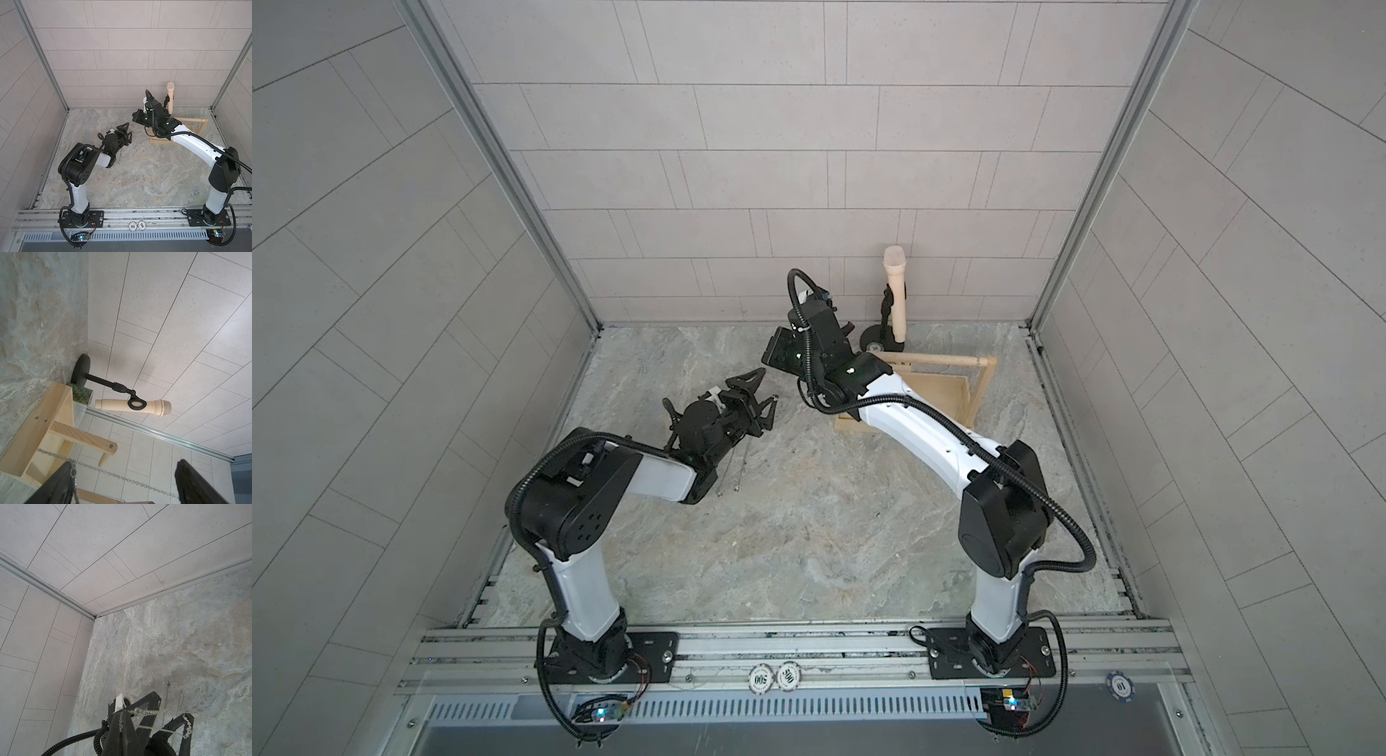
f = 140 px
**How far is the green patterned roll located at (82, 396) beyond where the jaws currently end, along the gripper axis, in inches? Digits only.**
8.9

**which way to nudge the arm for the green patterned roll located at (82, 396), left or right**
left

